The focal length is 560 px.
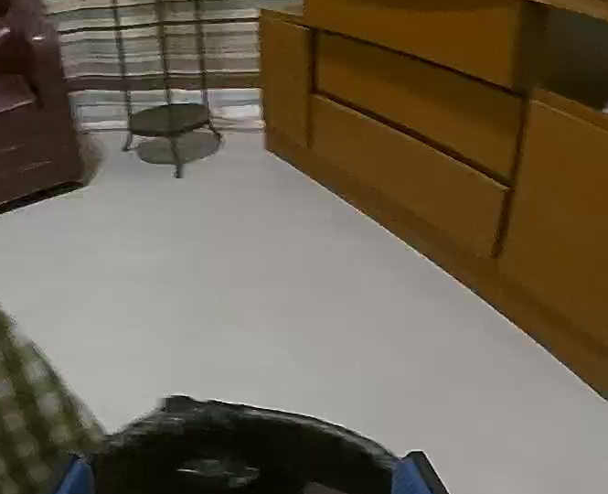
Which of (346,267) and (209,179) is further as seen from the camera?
(209,179)

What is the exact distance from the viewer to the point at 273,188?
5.442ft

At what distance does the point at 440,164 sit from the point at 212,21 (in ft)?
3.552

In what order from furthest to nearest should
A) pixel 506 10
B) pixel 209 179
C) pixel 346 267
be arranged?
pixel 209 179 → pixel 346 267 → pixel 506 10

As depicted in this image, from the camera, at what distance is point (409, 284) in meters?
1.263

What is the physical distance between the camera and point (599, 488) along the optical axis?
2.585 ft

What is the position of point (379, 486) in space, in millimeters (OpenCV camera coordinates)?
(41, 120, 268)

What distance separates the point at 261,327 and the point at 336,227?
43.1 centimetres

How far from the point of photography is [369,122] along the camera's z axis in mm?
1351

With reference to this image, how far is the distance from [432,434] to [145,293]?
705 millimetres

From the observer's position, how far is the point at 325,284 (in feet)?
4.156

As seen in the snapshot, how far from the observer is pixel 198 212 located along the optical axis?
1550 millimetres

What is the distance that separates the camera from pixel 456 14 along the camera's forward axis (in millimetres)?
968

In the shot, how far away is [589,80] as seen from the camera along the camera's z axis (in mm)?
977

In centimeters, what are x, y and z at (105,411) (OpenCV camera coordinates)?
(-35.7, 29.2, 94.1)

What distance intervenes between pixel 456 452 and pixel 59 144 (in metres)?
1.412

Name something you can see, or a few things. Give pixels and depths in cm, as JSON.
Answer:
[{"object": "black-lined bin", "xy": [234, 454], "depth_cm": 29.8}]

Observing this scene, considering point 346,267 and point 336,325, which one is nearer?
point 336,325
